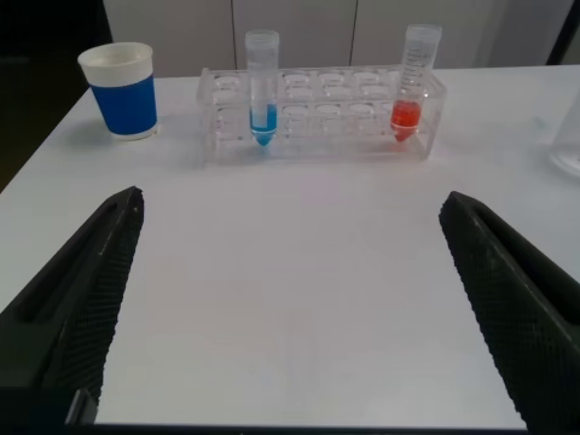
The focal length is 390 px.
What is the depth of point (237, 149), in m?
0.43
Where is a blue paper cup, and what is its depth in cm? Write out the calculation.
Location: (132, 119)
Opposite edges: (113, 44), (121, 139)
Apparent size = sqrt((121 - 113)^2 + (139 - 44)^2) = 95 px
Physical size ≈ 10.8 cm
Depth = focal length * physical size / apparent size = 390 * 10.8 / 95 = 44.3 cm
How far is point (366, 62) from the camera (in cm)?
131.5
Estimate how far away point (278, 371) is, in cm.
23.9
